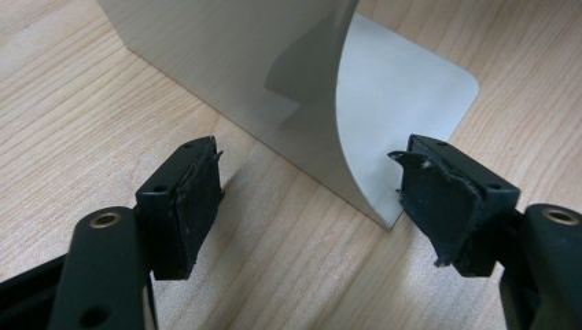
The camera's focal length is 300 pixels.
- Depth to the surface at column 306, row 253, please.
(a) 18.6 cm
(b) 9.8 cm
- b
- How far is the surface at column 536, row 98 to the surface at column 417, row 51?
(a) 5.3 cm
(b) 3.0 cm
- a
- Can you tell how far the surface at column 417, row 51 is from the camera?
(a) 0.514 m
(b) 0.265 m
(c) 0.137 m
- c
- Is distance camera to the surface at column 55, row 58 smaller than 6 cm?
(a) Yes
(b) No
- b
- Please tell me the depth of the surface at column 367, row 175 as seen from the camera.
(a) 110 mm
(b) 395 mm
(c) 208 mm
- a
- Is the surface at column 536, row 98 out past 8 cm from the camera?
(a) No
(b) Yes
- b
